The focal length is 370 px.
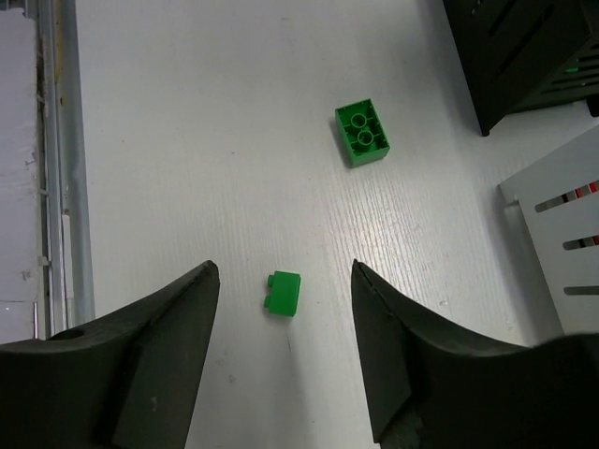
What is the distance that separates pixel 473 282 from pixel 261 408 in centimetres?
19.8

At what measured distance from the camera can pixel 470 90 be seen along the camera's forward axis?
329 millimetres

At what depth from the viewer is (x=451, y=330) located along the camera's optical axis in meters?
0.082

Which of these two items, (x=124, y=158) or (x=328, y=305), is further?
(x=124, y=158)

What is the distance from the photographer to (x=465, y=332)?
0.082 metres

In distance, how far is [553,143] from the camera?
319 millimetres

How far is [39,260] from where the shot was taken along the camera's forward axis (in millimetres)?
311

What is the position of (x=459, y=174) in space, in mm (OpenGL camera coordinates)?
(138, 48, -317)

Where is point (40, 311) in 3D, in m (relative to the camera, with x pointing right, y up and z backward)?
(-0.217, -0.069, -0.304)

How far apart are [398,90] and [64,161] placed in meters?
0.316

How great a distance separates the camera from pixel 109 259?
31.3cm

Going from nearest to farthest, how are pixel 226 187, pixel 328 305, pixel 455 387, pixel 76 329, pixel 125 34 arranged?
1. pixel 455 387
2. pixel 76 329
3. pixel 328 305
4. pixel 226 187
5. pixel 125 34

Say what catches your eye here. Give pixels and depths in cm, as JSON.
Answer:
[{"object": "larger green lego", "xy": [362, 131], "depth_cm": 30.4}, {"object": "small green lego", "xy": [284, 292], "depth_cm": 27.3}]

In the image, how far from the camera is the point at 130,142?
13.11 inches

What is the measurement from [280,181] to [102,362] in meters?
0.266

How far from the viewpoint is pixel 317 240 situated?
31.0 centimetres

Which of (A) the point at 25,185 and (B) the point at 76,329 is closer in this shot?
(B) the point at 76,329

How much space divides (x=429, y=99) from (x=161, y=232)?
26.6cm
